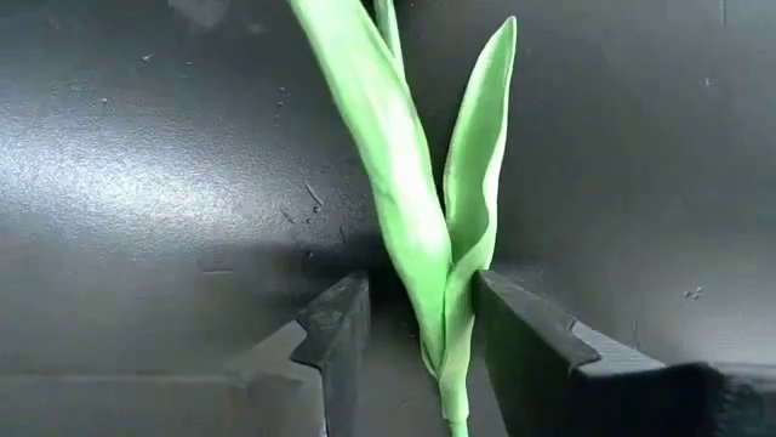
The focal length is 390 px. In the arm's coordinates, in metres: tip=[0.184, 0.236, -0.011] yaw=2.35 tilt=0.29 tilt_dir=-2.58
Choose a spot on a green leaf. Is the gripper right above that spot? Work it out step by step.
Green leaf: pixel (473, 169)
Going straight down, the gripper lands at: (426, 290)
Error right in the image ≈ 0.012 m
Error up in the image ≈ 0.033 m
Image right, in the arm's axes = (cos(yaw), sin(yaw)) = (cos(2.35), sin(2.35)) = (-0.703, 0.711)
Image up, in the arm's axes = (-sin(yaw), cos(yaw)) = (-0.711, -0.703)
Move = error right × image right + error up × image up = 0.012 × (-0.703, 0.711) + 0.033 × (-0.711, -0.703) = (-0.032, -0.015) m
Goal = tip + move = (0.184, 0.236) + (-0.032, -0.015) = (0.152, 0.221) m
Distance to move = √((-0.032)² + (-0.015)²) = 0.035 m
Lined up (within 0.02 m)? 0.035 ≥ 0.02, so no
